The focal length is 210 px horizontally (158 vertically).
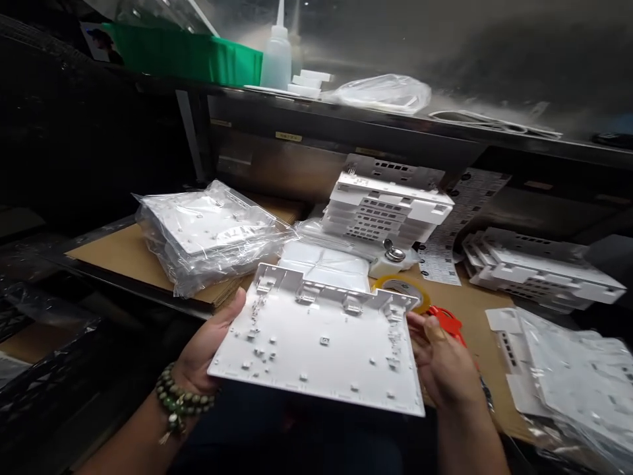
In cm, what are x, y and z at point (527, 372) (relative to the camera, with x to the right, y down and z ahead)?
(35.0, 30.0, 37.3)

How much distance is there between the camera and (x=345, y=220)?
1.626 feet

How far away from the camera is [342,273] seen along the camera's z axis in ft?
1.61

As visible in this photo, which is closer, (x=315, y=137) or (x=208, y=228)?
(x=208, y=228)

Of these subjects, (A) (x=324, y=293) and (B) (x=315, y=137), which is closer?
(A) (x=324, y=293)

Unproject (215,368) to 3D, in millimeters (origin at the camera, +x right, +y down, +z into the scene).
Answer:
(-101, 174, 195)

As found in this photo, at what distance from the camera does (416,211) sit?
0.42 metres

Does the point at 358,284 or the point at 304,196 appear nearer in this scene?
the point at 358,284

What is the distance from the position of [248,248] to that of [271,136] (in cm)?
53.2

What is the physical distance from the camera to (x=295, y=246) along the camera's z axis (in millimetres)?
551

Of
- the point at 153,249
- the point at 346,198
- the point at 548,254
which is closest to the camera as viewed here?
the point at 153,249

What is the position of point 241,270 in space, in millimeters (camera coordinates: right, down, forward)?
(-142, 82, 375)

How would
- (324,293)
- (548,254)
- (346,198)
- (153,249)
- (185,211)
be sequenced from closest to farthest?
(324,293) → (153,249) → (185,211) → (346,198) → (548,254)

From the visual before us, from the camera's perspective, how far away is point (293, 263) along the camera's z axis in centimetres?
48.6

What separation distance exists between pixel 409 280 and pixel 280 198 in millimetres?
542

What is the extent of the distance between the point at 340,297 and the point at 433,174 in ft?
1.42

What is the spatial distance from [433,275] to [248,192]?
2.300ft

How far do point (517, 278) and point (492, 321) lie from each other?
0.15 metres

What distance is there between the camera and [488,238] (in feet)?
1.98

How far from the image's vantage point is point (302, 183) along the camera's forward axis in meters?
0.76

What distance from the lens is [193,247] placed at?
0.953ft

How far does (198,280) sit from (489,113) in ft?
2.24

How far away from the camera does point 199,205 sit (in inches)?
15.52
